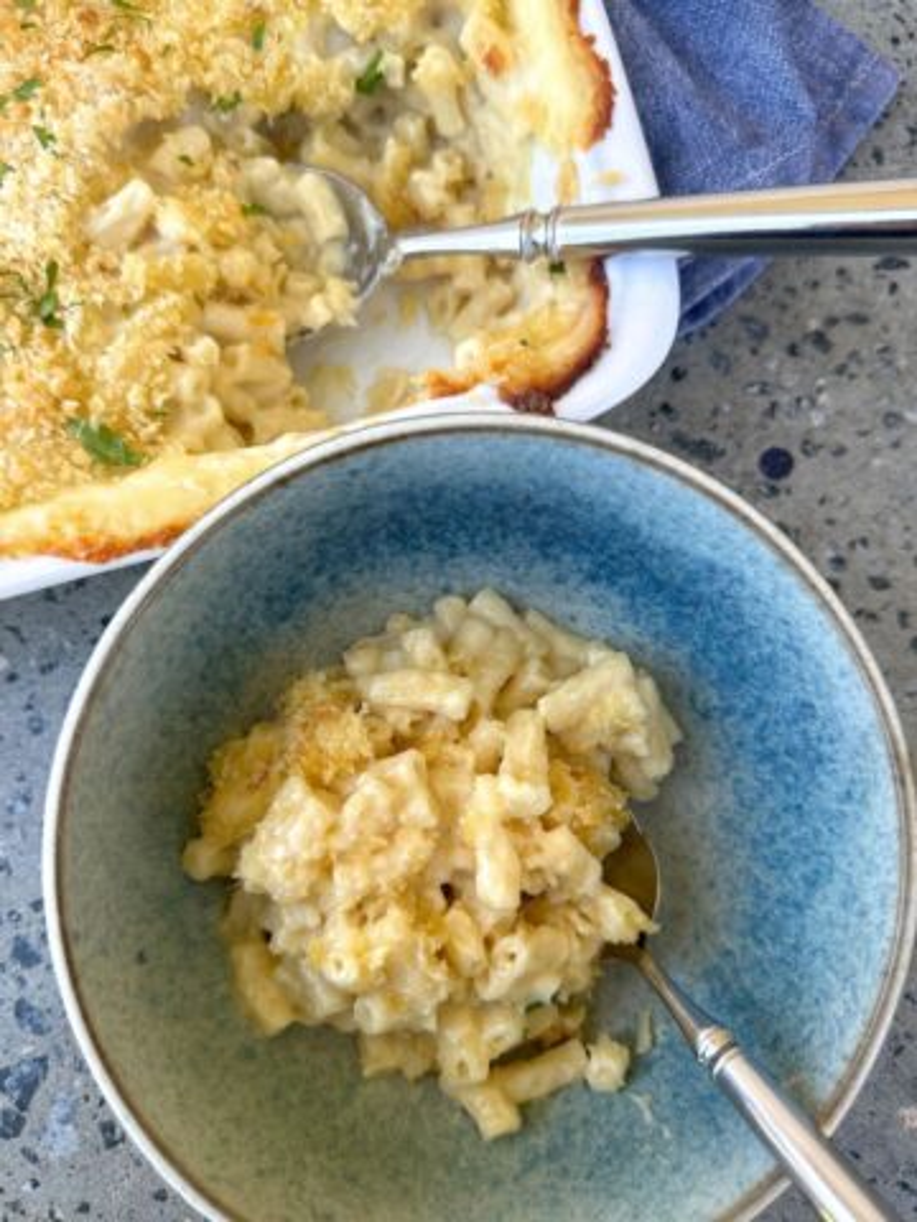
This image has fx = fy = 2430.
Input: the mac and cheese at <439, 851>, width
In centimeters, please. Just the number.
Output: 10.6
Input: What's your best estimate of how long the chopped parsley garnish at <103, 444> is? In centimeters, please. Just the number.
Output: 1.9
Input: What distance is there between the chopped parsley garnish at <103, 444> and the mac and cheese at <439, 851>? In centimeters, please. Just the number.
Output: 12.7
